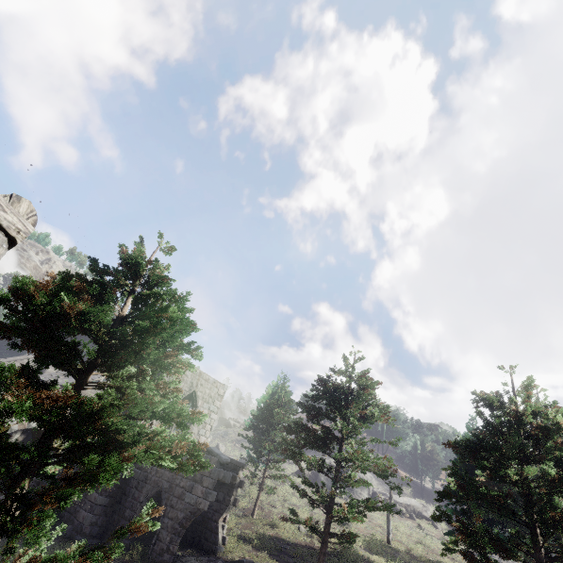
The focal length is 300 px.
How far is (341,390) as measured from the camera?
57.9 ft

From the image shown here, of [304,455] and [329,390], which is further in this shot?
[329,390]

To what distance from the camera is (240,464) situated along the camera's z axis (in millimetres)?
17373

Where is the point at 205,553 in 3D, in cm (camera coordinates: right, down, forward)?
(-385, 1381, 1532)

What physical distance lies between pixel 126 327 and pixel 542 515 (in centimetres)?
1090

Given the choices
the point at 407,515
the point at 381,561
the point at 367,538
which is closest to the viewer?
the point at 381,561

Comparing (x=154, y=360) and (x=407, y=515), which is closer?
(x=154, y=360)

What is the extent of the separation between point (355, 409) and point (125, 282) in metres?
12.7

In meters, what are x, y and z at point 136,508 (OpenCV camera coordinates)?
(-7.33, 11.55, 15.35)

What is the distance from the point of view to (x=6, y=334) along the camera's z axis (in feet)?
21.7

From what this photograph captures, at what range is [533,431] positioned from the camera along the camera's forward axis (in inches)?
359

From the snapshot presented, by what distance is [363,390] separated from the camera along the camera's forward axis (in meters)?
16.3

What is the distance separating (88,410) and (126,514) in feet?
47.4

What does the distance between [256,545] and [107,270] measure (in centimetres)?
1858

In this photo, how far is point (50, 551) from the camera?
13.0 m

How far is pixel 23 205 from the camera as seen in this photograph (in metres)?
4.24

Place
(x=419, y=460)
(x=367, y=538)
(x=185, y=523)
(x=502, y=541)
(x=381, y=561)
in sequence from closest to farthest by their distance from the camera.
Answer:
1. (x=502, y=541)
2. (x=185, y=523)
3. (x=381, y=561)
4. (x=367, y=538)
5. (x=419, y=460)

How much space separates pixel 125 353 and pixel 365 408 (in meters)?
13.9

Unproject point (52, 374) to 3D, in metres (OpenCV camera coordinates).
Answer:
(-19.97, 8.23, 26.57)

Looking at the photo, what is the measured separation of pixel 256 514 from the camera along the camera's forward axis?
22.2 meters

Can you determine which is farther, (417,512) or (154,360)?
(417,512)

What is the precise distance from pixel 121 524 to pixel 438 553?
28.4 m

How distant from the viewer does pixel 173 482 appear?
599 inches
